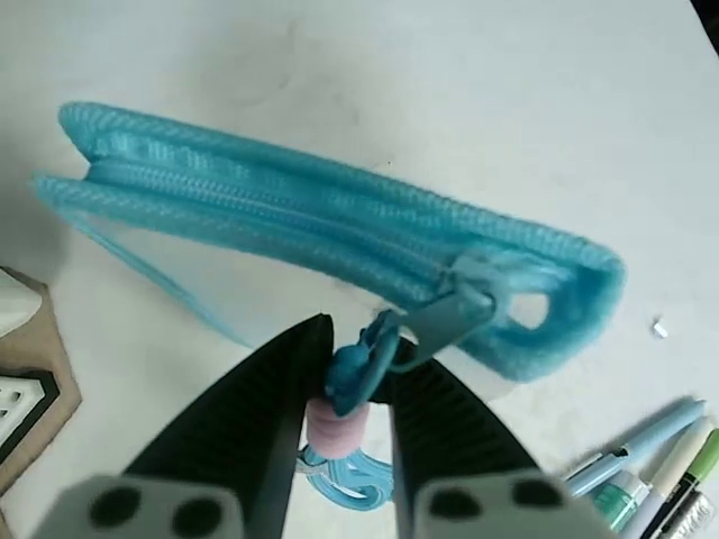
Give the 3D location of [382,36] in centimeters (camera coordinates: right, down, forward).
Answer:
(0.7, -12.8, 27.8)

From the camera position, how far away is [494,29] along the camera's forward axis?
291 mm

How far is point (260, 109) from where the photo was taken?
266 mm

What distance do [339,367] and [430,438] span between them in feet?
0.120

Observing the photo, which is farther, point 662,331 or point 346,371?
point 662,331

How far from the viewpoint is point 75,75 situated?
0.251 meters

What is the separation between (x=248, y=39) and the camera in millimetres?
265

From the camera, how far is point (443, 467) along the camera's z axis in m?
0.088

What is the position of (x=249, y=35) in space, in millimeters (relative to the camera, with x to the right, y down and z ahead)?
(-62, -122, 265)

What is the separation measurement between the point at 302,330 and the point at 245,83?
179 millimetres

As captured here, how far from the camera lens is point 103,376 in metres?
0.254

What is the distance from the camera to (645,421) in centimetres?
30.5

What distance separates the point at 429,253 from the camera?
132mm

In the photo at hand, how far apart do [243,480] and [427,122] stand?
23.6cm

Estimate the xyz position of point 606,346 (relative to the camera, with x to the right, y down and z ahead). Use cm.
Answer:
(13.9, 4.5, 30.0)

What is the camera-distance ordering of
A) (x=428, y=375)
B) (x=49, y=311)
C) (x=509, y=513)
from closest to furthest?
(x=509, y=513)
(x=428, y=375)
(x=49, y=311)

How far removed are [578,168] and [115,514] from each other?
0.292m

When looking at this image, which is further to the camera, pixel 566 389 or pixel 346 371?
pixel 566 389

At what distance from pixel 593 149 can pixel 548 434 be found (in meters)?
0.168

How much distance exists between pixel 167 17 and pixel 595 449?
33.4cm

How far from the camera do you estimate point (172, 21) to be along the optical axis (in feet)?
0.851

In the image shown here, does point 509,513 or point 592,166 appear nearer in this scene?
point 509,513

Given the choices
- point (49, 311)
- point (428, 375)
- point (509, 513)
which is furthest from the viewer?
point (49, 311)
